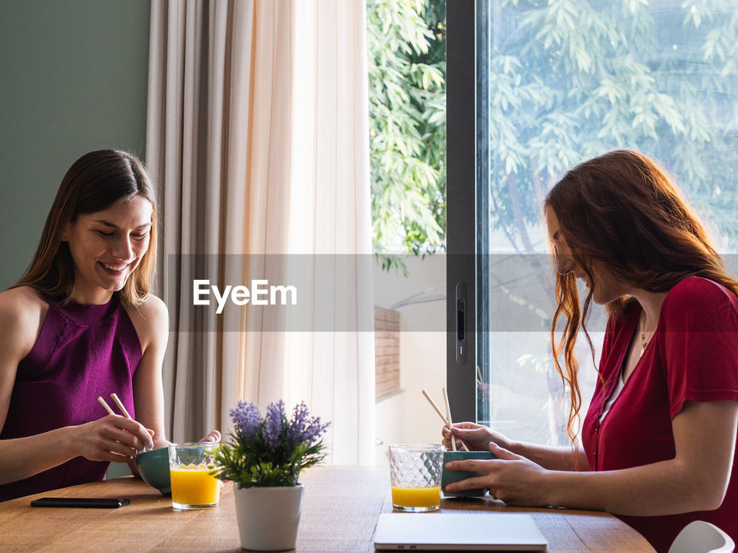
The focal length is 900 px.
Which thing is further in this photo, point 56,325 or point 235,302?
point 235,302

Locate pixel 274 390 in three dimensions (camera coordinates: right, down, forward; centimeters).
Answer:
(-30, 37, 286)

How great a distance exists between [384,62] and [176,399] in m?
2.84

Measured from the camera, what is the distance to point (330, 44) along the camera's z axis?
116 inches

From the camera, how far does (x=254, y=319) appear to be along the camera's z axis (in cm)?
288

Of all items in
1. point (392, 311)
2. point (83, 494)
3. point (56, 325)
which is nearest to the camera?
point (83, 494)

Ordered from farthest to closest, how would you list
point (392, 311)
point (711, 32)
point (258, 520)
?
point (392, 311), point (711, 32), point (258, 520)

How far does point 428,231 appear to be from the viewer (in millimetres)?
5443

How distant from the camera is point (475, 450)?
1638 millimetres

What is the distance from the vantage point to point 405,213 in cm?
531

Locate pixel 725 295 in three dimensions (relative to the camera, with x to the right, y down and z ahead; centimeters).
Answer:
(56, 3, 143)

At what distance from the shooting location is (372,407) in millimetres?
2905

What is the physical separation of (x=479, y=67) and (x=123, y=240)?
1541 mm

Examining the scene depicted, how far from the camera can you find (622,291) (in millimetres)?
1614

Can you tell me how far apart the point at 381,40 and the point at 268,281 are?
253 centimetres

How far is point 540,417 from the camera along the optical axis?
9.39ft

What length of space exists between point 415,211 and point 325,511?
4.09m

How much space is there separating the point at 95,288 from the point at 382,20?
3.41 m

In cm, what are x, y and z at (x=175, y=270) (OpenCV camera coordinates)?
(-64, -2, 293)

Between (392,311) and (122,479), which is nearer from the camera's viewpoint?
(122,479)

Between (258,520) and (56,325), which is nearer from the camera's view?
(258,520)

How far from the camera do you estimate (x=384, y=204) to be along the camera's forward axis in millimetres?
5308

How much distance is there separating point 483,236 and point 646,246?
1.36m
